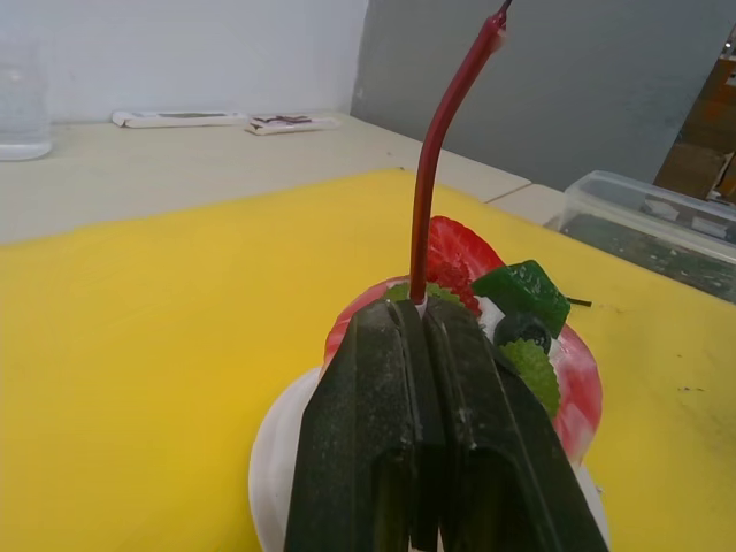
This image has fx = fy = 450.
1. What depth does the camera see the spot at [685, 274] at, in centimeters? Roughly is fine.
38 cm
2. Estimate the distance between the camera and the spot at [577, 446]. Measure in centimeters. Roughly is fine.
12 cm
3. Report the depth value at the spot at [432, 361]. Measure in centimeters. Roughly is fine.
7 cm
